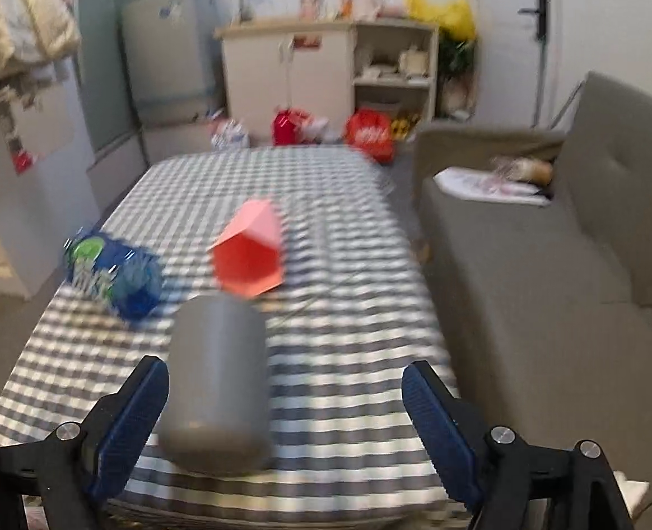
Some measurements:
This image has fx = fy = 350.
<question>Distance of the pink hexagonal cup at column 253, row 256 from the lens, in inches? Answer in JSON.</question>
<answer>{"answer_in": 11.6}</answer>
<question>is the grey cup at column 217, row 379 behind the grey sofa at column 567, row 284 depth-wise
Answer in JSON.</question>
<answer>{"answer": false}</answer>
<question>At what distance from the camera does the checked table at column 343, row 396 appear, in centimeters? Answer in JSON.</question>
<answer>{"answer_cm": 23.4}</answer>
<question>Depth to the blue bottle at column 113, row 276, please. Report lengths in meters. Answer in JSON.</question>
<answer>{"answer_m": 0.246}</answer>
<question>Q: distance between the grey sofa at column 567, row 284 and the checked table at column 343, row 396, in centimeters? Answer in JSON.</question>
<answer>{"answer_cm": 64.3}</answer>
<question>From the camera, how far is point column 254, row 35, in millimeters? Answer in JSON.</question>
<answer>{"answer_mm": 1549}</answer>
